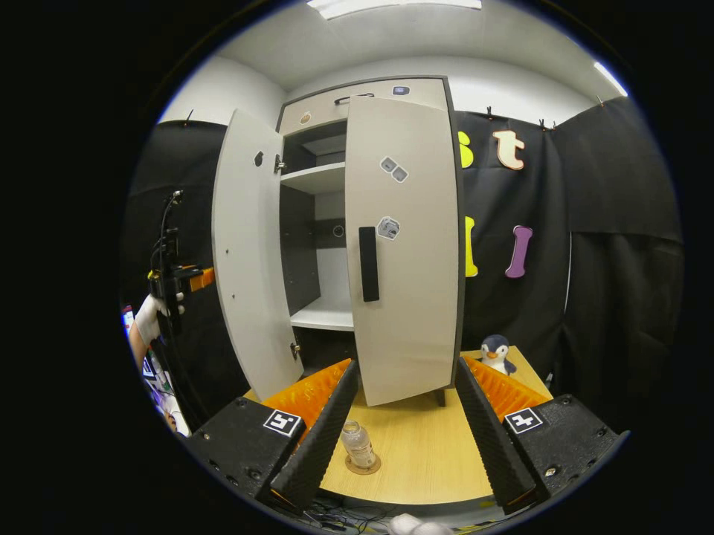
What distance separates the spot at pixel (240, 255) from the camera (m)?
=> 0.116 m.
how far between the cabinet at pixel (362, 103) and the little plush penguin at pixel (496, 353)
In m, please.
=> 0.209 m.
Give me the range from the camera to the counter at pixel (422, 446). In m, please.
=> 0.108 m.
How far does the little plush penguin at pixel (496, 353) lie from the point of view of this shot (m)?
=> 0.143 m.
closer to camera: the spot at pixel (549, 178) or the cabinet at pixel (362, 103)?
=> The cabinet at pixel (362, 103).
